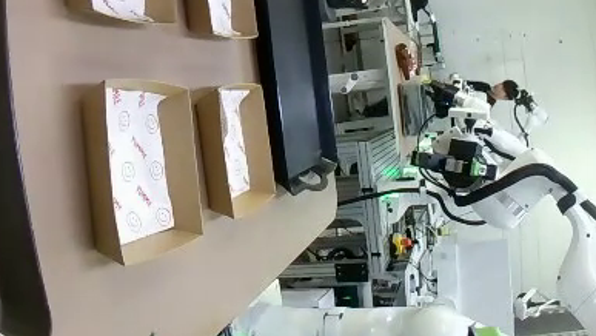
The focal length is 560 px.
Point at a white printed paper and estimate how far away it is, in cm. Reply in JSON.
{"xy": [140, 188], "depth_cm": 48.4}
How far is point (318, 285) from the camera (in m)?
2.583
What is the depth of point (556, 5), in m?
4.231
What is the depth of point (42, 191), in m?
0.364
